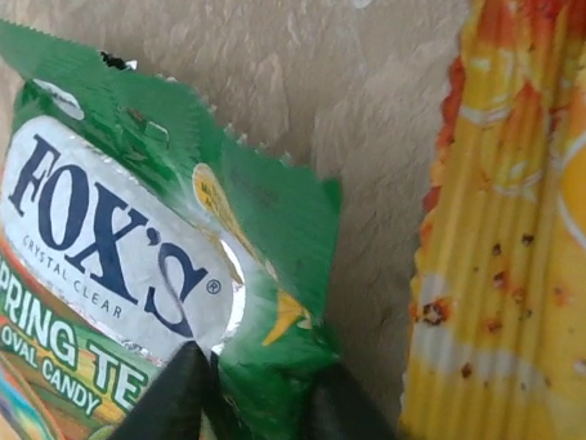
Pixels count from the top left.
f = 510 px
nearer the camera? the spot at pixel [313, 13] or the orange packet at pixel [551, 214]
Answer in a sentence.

Of the spot at pixel [313, 13] and the orange packet at pixel [551, 214], the one in front from the camera's view is the orange packet at pixel [551, 214].

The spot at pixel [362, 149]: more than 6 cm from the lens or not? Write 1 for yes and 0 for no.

1

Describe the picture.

A green Fox's Crystal Clear oval candy bag lies on a beige-brown surface near a yellow and orange packet, with dark blurry shapes at the bottom edge.

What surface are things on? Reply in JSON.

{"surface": "beige-brown, slightly textured surface"}

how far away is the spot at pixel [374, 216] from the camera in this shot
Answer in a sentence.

By my estimate, the spot at pixel [374, 216] is 8.7 cm from the camera.

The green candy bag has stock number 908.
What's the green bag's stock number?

Stock number 908

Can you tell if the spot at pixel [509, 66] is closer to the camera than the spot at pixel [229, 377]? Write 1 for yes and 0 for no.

1

